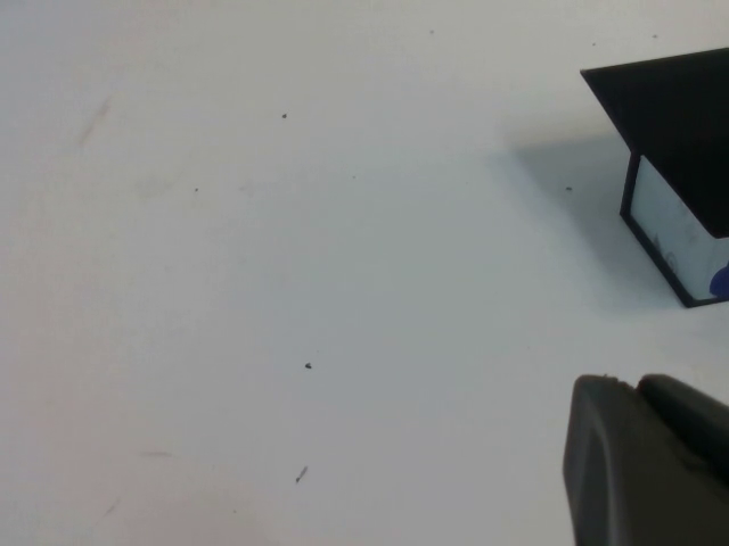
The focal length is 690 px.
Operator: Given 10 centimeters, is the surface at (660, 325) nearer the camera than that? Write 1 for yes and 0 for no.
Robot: 0
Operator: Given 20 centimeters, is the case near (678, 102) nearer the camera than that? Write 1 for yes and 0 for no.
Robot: 0
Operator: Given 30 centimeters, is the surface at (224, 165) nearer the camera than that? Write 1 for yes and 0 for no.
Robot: 0
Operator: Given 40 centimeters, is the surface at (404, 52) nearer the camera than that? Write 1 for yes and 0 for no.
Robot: 0
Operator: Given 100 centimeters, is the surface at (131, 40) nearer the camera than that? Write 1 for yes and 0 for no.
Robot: 1
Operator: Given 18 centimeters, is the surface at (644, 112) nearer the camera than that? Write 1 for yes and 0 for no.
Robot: 0
